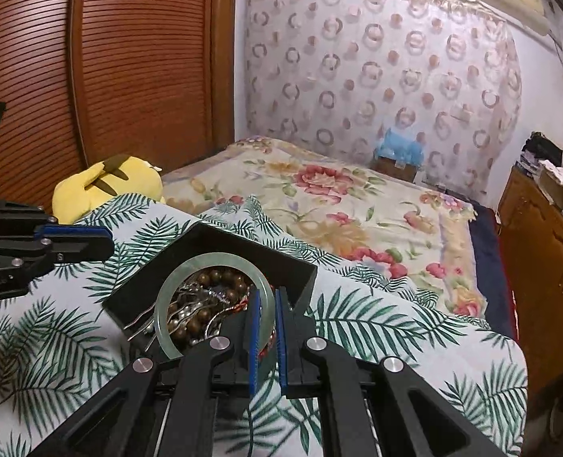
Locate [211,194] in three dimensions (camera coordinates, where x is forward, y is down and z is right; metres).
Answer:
(0.913, -0.131, -0.264)

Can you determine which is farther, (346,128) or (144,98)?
(346,128)

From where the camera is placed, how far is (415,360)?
17.9cm

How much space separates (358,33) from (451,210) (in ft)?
4.722

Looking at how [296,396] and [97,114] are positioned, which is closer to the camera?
[296,396]

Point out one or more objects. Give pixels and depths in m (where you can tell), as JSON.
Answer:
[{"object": "slatted wooden door", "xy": [87, 63], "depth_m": 0.506}, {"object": "pale green jade bangle", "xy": [172, 284]}, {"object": "black open box", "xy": [228, 244], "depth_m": 0.228}, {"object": "yellow plush toy", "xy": [108, 184], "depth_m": 0.575}]

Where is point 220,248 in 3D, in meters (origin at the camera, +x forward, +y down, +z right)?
(0.234, 0.020, -0.059)

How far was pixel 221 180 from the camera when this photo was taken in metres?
0.995

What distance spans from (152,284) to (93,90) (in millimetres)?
861

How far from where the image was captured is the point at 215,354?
71 mm

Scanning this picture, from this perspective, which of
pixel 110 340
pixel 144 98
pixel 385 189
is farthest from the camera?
pixel 385 189

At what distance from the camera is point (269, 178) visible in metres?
1.083

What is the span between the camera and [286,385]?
0.065 metres

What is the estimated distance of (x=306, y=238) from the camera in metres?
0.750

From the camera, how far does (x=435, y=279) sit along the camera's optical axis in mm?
631

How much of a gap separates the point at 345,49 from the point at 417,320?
196.2 centimetres

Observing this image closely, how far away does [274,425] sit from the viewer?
0.459ft

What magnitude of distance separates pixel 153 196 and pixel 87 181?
0.708 feet
